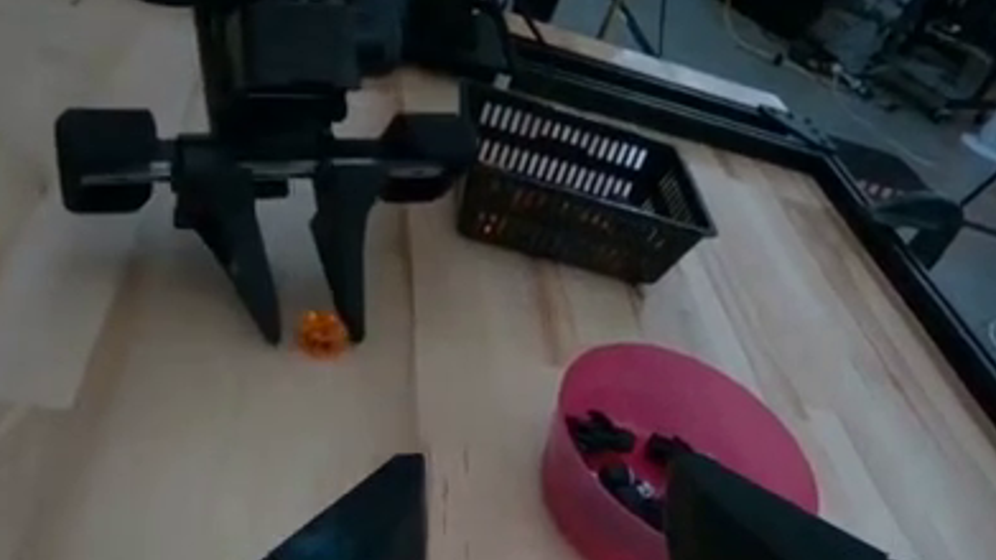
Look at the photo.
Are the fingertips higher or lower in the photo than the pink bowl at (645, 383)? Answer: Lower.
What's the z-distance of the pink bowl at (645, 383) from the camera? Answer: ~39.6 centimeters.
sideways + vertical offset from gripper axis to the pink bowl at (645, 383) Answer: Right by 7.5 centimeters, down by 10.1 centimeters.
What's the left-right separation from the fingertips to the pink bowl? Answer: Right by 7.5 centimeters.
